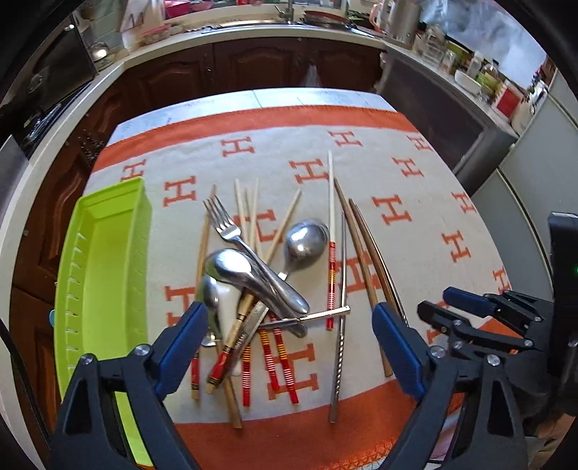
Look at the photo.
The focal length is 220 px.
Between point (315, 340) and the green tray near (108, 253), the distance is 26.3 centimetres.
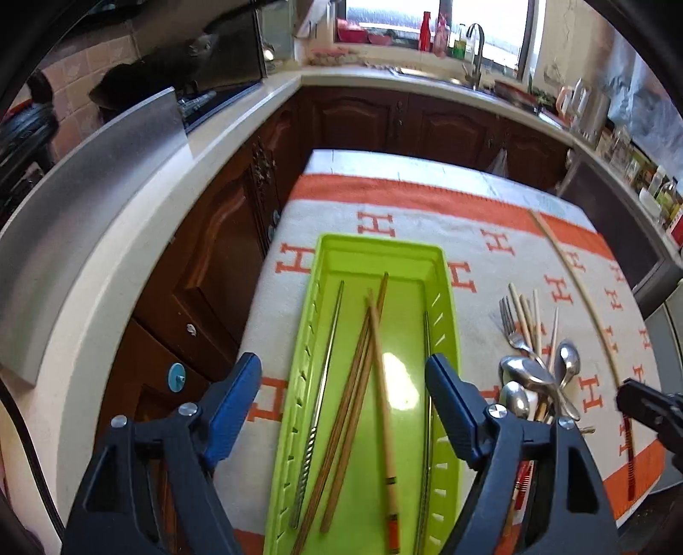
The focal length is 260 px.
Between the lime green tray near (379, 249) and the wooden chopstick near (381, 384), the distance is 12.3 centimetres.
